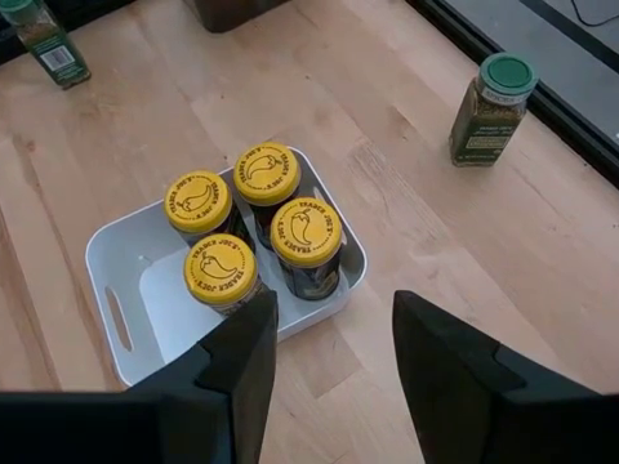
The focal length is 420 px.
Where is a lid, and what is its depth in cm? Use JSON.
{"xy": [268, 172], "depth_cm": 30.7}
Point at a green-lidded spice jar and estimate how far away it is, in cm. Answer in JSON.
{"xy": [494, 103], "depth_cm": 33.7}
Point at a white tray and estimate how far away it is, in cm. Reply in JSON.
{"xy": [136, 249], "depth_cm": 37.7}
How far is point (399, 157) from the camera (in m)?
0.43
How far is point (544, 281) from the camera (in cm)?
36.9
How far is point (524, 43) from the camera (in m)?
1.53
